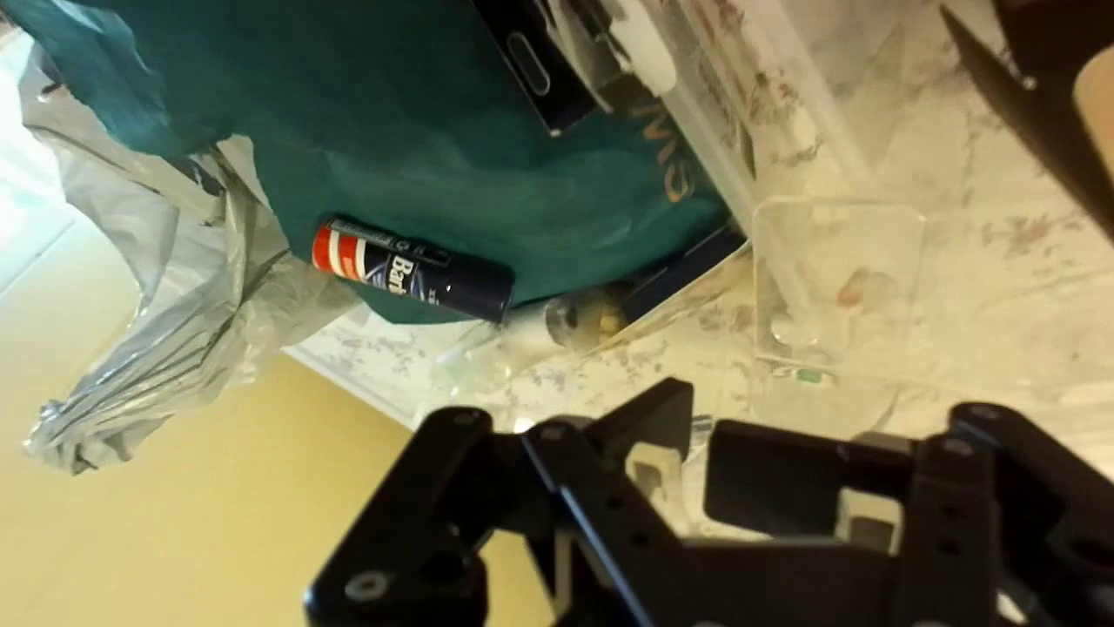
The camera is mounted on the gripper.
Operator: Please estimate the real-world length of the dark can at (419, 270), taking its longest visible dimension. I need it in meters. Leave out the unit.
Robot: 0.126
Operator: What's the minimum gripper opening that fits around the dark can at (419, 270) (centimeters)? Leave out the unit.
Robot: 3.6
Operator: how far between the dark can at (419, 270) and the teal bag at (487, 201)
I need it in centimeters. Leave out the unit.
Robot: 7.3
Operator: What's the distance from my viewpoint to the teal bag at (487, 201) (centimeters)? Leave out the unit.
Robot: 35.2
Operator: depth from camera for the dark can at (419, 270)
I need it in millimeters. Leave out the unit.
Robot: 396
